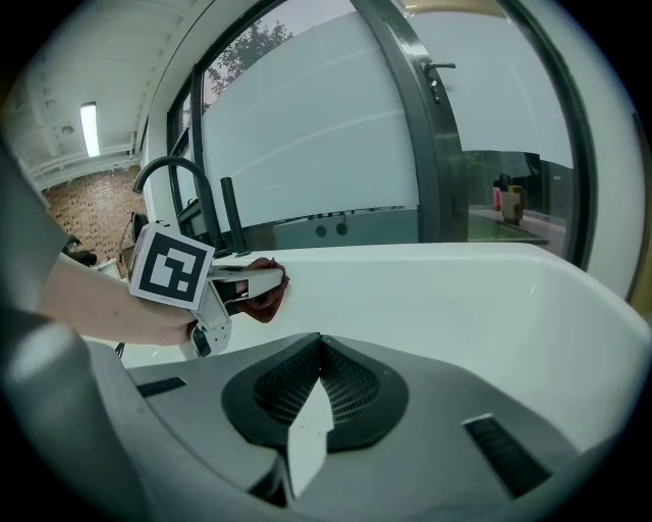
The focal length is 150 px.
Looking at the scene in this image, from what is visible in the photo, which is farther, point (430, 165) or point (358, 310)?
point (430, 165)

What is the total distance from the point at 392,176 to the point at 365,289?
1.888 feet

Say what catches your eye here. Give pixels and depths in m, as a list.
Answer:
- cloth [268,310]: 0.231 m

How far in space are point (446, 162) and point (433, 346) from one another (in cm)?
60.6

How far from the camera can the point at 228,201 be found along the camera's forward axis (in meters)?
0.33

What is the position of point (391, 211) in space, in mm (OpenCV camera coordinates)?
(300, -216, 636)

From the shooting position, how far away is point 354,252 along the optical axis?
23.4 cm

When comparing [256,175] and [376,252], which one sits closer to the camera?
[376,252]

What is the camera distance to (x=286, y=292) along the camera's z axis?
0.27 metres

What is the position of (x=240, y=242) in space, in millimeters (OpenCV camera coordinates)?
(-209, -45, 357)

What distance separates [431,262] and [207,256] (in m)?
0.24

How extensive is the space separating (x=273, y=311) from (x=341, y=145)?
722 millimetres

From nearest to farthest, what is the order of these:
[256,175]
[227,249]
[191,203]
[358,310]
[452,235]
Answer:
[358,310], [227,249], [452,235], [256,175], [191,203]

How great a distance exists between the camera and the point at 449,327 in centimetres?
15.8

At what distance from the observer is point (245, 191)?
0.95 m

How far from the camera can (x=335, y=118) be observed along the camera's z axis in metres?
0.56

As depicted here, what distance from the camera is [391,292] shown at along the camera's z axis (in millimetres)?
189

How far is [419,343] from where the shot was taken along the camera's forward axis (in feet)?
0.58
